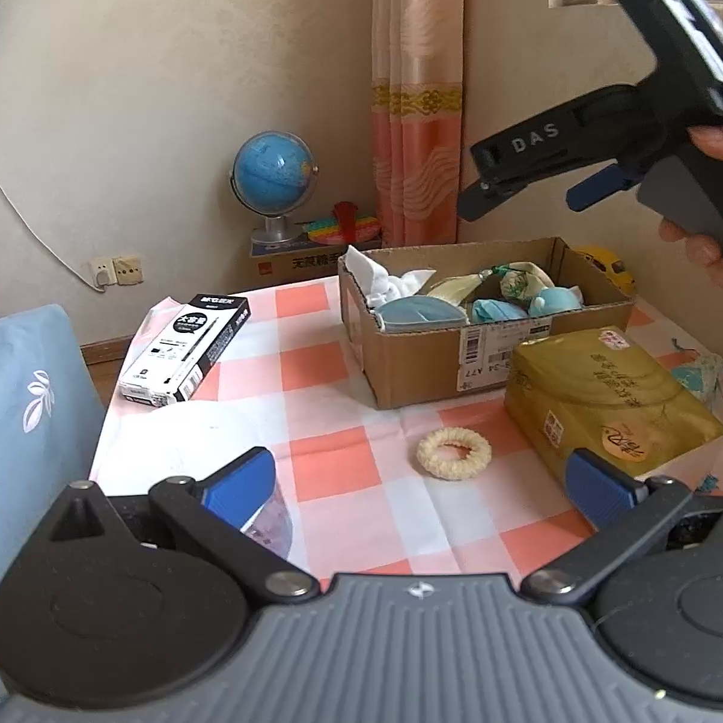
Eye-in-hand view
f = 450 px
When the globe is pulled away from the cream scrunchie, which side of the globe goes last, left or right?
A. left
B. right
=> B
Want the cream scrunchie farther from the image centre? Push it from which side, left or right?
A. right
B. left
=> B
Would it be a mistake to say the globe is farther from the camera than the cream scrunchie?
A. yes
B. no
=> B
If you stood in front of the camera looking at it, would the cardboard box at (166, 374) be on your left?
A. no
B. yes
=> A
